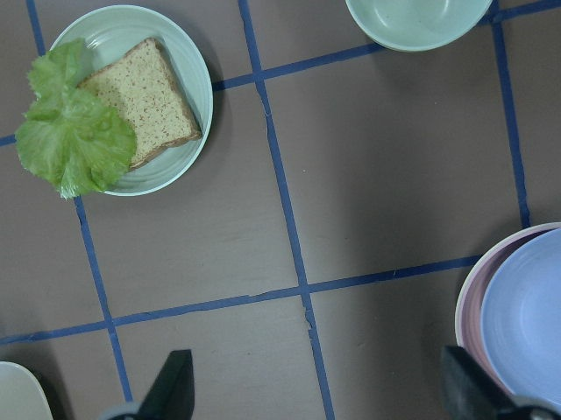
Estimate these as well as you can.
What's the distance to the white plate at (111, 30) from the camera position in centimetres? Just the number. 45
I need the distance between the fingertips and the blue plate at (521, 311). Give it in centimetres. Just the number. 36
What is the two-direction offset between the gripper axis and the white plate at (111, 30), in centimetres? left: 20, up: 22
